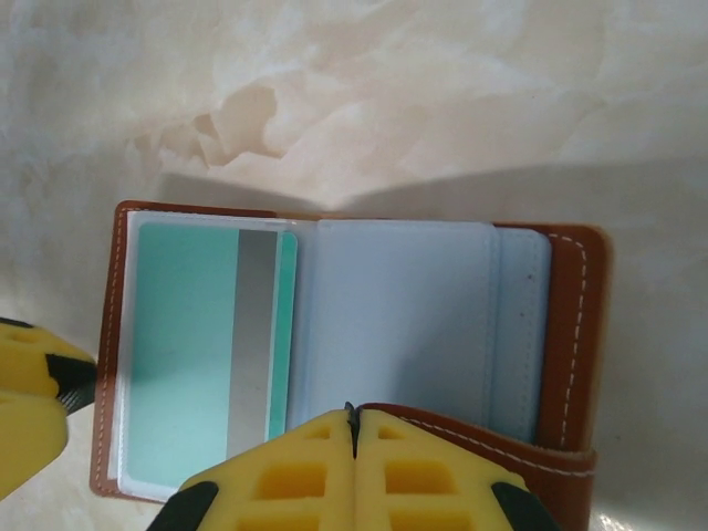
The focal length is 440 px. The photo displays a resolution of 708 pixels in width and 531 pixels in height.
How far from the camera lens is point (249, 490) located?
0.203ft

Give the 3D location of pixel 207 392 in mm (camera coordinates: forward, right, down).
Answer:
(134, -45, 38)

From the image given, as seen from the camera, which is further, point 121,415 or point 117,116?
point 117,116

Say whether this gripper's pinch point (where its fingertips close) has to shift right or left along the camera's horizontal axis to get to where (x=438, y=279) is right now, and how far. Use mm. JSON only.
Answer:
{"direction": "right", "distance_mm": 19}

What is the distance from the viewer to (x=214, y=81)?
0.161 metres

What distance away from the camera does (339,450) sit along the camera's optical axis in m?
0.072

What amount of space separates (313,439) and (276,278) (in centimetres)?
5.8

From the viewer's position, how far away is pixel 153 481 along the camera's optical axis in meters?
0.141

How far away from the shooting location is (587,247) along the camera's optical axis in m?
0.096

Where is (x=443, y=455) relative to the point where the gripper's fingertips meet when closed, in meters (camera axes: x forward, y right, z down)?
(-0.023, 0.014, -0.005)

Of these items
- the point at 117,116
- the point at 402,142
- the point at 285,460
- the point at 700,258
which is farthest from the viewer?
the point at 117,116

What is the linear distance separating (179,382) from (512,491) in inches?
4.30

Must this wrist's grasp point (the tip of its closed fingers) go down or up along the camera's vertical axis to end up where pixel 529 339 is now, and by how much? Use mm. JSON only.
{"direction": "up", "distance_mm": 20}

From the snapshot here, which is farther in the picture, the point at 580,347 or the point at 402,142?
the point at 402,142

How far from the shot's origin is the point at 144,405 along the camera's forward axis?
0.462ft

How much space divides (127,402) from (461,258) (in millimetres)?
118

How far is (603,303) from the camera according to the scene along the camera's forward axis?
9.4 centimetres

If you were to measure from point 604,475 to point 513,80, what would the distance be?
0.326 feet

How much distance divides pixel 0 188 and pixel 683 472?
12.60 inches

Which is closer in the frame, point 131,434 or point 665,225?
point 665,225

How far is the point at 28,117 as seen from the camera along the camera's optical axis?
226 millimetres

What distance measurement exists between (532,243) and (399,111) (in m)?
0.056

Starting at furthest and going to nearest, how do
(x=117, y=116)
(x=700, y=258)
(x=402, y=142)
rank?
(x=117, y=116)
(x=402, y=142)
(x=700, y=258)

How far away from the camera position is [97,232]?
198 mm

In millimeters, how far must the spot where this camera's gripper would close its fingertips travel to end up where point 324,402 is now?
26

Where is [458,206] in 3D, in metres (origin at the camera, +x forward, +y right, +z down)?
(0.118, 0.028, -0.017)

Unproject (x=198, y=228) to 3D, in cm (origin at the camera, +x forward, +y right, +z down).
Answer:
(13.4, -4.8, -1.3)
